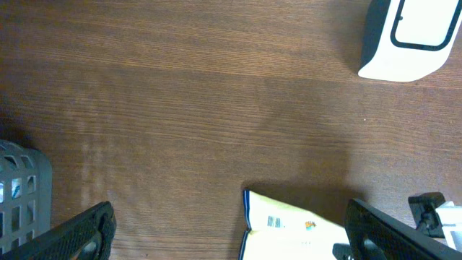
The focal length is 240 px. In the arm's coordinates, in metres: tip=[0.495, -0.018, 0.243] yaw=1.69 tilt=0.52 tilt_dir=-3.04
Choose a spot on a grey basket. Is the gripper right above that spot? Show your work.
Grey basket: at (24, 163)
Spot straight below the gripper: (229, 164)
Offset right in the picture ≈ -0.258 m
Offset up in the picture ≈ 0.003 m
Picture right, in the arm's axes = (cos(yaw), sin(yaw)) = (cos(1.69), sin(1.69)) = (-0.119, 0.993)
Picture up, in the arm's axes = (-sin(yaw), cos(yaw)) = (-0.993, -0.119)
Move = offset right × picture right + offset up × picture up = -0.258 × (-0.119, 0.993) + 0.003 × (-0.993, -0.119) = (0.028, -0.257) m
Goal = tip + move = (0.495, -0.018) + (0.028, -0.257) = (0.523, -0.275) m
Distance to move = √(0.028² + (-0.257)²) = 0.259 m
Lined up (within 0.02 m)? 0.259 ≥ 0.02, so no
